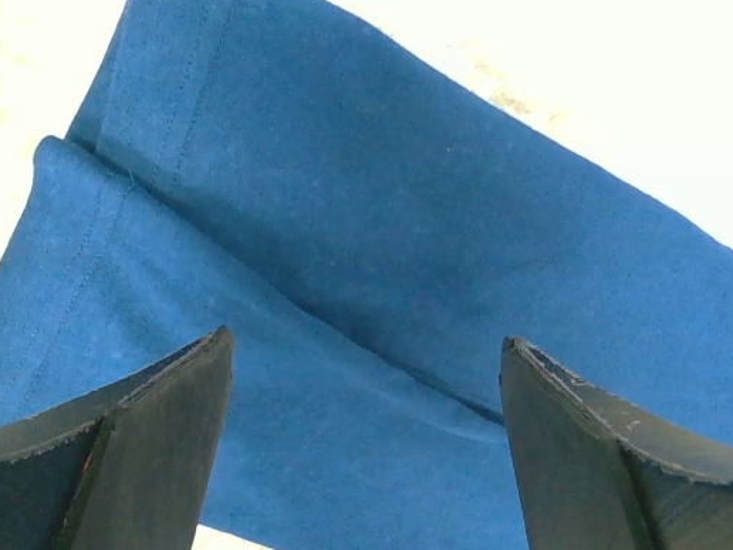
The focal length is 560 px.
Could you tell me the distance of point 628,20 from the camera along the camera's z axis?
0.192 metres

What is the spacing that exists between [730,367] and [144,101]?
0.268m

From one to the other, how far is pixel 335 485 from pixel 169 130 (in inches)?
6.09

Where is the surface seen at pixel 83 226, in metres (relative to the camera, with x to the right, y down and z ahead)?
(-0.092, -0.016, 0.184)

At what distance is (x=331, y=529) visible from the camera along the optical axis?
24.3 centimetres

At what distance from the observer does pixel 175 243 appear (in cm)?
18.7

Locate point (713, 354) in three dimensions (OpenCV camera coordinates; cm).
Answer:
(15.8, 3.6, 24.5)

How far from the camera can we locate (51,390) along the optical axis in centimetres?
20.0

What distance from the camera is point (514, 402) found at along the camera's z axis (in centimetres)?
13.3

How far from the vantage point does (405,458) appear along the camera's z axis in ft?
0.778

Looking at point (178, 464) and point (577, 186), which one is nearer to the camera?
point (178, 464)

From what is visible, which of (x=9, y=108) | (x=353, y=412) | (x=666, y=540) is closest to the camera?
(x=666, y=540)

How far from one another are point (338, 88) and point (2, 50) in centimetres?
10.0

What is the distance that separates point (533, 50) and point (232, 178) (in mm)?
112

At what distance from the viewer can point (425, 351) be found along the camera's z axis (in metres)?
0.220

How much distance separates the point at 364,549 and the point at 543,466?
171 millimetres

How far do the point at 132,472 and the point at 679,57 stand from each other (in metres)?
0.219

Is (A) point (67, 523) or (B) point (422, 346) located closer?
(A) point (67, 523)

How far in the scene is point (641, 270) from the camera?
0.735 ft

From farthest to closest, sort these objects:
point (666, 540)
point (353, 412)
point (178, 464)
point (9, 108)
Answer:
point (353, 412)
point (9, 108)
point (178, 464)
point (666, 540)

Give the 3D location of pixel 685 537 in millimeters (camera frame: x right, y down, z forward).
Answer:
(33, 27, 56)

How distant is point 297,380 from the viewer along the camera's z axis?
0.699 ft

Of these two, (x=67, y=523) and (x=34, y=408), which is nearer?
(x=67, y=523)
